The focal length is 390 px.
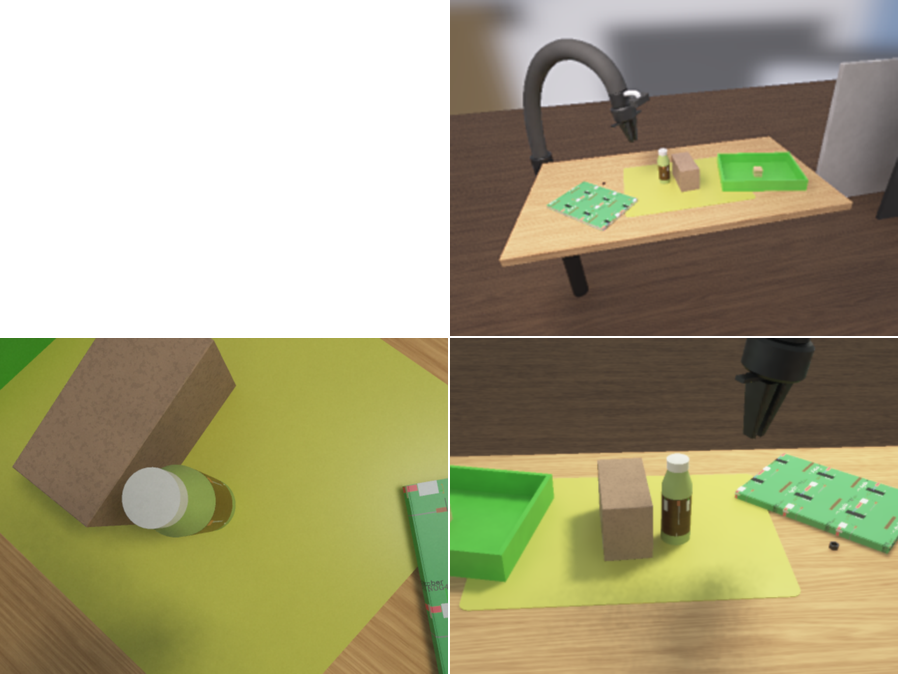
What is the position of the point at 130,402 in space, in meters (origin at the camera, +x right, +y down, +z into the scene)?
(-0.057, -0.063, 0.239)

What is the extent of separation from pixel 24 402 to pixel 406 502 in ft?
1.08

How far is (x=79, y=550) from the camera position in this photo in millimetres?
334

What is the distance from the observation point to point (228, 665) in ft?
1.01

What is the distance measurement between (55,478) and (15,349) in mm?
153

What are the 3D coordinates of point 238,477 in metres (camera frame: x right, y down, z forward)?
(0.012, -0.023, 0.309)

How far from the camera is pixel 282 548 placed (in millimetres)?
301

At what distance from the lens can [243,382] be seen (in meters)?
0.31

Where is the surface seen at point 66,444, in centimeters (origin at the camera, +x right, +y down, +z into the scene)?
(-9.9, -3.9, 24.6)

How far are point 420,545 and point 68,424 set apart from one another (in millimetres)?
249

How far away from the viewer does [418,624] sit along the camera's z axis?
0.28m

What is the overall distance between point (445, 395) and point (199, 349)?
0.18m

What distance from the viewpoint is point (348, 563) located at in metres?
0.29

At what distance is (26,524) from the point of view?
344 mm

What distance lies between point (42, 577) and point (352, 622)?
0.851 feet

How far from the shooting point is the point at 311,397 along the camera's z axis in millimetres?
300

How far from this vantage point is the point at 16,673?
34.4cm

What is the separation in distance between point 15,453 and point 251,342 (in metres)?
0.23
